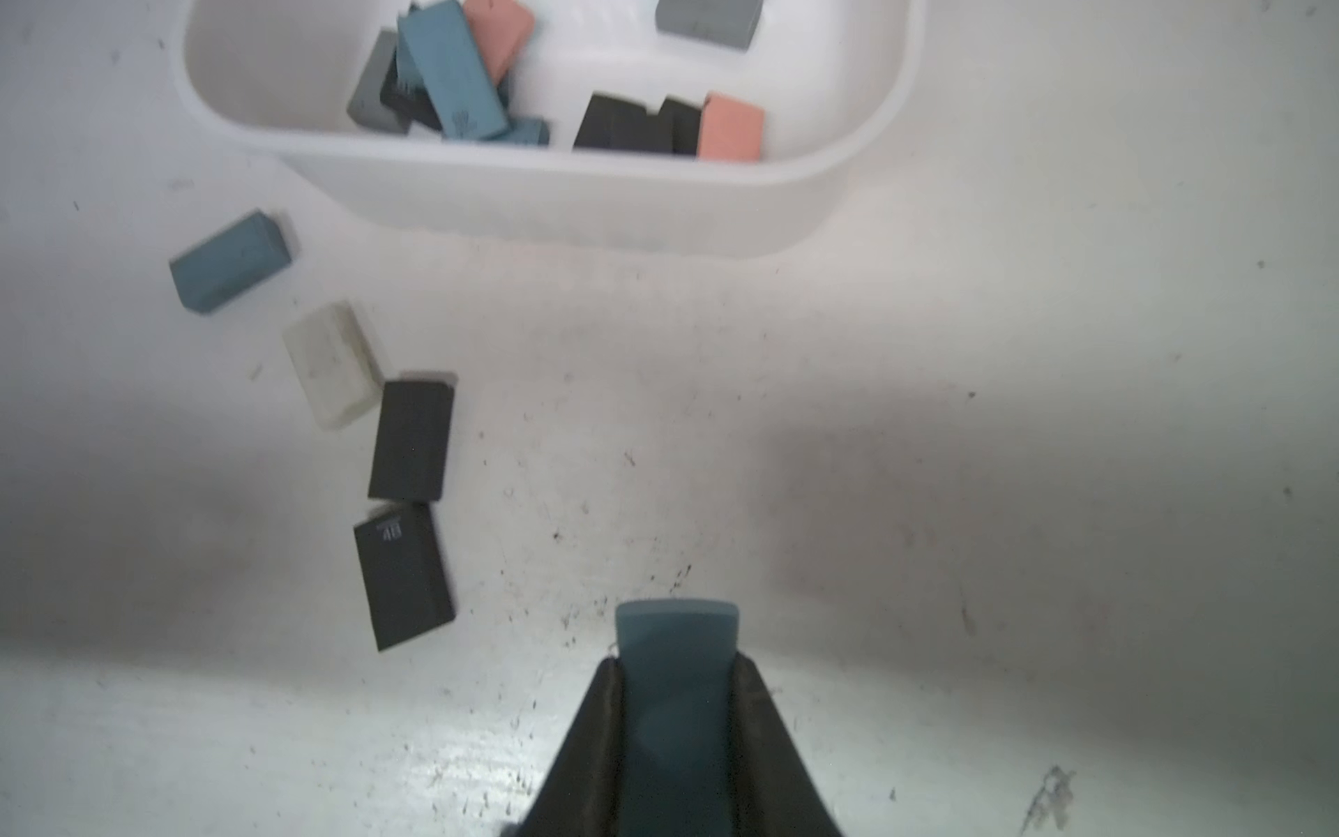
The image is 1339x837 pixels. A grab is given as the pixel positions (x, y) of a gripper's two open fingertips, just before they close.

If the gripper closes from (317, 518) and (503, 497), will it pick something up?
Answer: Yes

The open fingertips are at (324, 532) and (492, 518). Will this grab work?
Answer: Yes

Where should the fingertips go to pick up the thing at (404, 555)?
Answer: [[346, 515], [472, 501]]

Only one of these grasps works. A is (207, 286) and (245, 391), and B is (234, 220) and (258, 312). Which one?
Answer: B

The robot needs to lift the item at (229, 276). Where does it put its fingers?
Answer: [[222, 215], [262, 322]]

